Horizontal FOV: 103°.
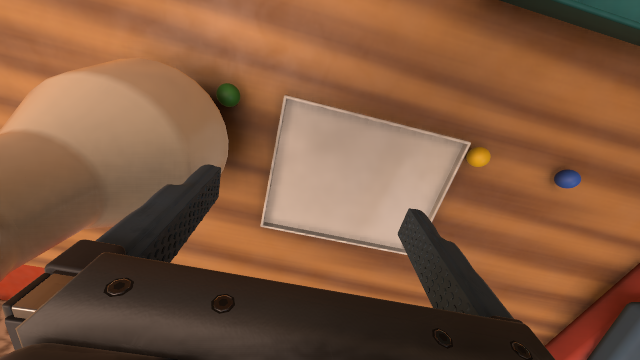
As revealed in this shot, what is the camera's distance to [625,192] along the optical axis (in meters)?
0.278

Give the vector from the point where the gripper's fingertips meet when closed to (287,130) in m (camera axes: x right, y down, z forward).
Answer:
(-0.028, -0.060, 0.088)

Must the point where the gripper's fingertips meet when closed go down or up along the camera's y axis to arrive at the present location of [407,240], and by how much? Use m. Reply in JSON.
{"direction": "down", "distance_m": 0.021}

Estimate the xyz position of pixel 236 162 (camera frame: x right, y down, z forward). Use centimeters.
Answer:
(-8.4, -1.8, 25.7)

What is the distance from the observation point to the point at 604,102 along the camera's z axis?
23.9cm

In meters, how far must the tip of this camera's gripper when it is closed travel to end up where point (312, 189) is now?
0.114

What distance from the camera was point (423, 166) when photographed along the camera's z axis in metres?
0.257

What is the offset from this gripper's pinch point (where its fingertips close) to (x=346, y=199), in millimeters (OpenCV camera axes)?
(31, 7, 119)

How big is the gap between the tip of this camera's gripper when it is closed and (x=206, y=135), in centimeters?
8.5

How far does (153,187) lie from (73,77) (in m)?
0.066

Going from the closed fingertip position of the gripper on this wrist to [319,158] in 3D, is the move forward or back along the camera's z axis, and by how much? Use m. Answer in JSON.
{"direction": "forward", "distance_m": 0.100}

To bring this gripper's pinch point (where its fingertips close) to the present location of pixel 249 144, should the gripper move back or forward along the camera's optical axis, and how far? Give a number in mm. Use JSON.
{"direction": "forward", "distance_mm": 97}

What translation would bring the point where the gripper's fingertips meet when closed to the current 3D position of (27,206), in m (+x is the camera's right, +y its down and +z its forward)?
(-0.098, -0.004, -0.064)

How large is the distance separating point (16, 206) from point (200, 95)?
0.370ft

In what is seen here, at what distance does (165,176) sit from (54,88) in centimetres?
6.2

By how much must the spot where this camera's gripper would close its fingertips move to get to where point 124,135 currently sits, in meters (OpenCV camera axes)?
(-0.092, -0.035, -0.028)

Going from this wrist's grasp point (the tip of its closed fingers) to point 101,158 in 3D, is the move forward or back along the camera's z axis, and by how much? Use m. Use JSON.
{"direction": "back", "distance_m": 0.037}

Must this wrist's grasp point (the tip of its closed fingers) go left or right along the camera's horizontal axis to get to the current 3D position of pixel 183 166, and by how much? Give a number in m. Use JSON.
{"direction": "left", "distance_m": 0.077}

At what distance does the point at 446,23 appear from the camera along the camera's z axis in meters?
0.211

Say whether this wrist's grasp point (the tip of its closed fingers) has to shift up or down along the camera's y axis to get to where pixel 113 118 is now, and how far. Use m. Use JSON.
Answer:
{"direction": "up", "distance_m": 0.043}
